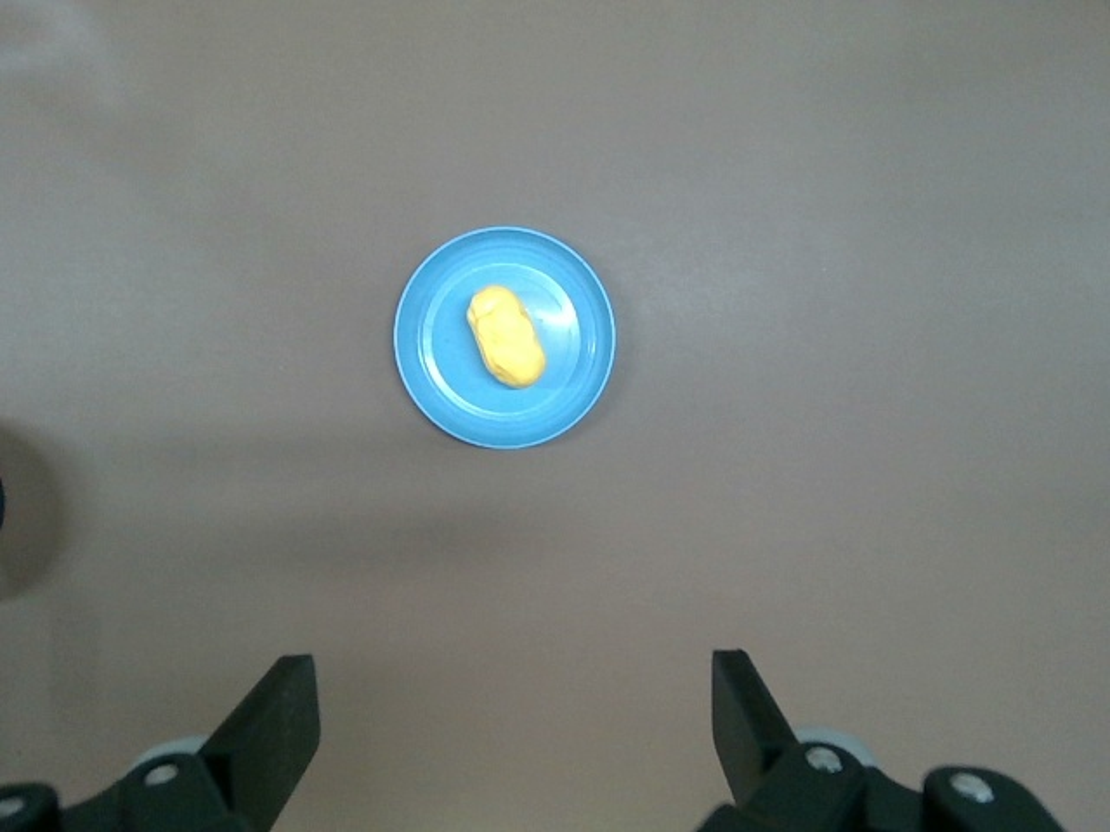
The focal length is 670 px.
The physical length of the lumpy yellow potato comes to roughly 9.0cm.
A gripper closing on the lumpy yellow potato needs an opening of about 4.9cm.
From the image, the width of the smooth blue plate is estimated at 19.7cm.
